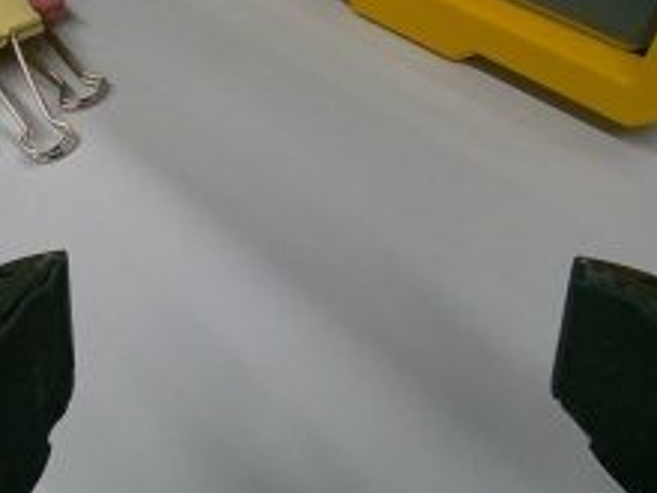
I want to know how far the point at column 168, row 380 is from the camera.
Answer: Its depth is about 170 millimeters.
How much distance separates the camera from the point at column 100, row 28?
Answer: Approximately 261 millimeters.
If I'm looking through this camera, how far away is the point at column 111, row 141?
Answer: It's 222 millimeters away.
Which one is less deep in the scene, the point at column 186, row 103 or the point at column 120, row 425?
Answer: The point at column 120, row 425 is nearer.
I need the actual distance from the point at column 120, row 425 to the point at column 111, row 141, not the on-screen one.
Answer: Estimated: 105 millimeters.
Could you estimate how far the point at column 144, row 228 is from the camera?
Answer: Looks like 200 millimeters.
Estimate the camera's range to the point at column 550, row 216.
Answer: Looks like 207 millimeters.
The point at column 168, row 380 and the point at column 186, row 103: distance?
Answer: It comes to 110 millimeters.
